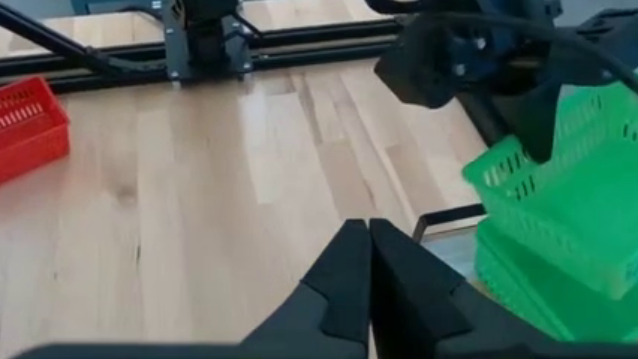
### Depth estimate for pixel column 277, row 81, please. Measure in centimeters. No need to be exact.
~75 cm

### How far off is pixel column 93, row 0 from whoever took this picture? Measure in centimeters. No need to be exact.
~210 cm

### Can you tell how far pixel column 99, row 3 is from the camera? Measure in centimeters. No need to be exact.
~212 cm

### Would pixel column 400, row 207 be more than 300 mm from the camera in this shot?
yes

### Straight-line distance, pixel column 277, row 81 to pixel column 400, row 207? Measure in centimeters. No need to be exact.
~28 cm

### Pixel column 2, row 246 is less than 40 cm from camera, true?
no

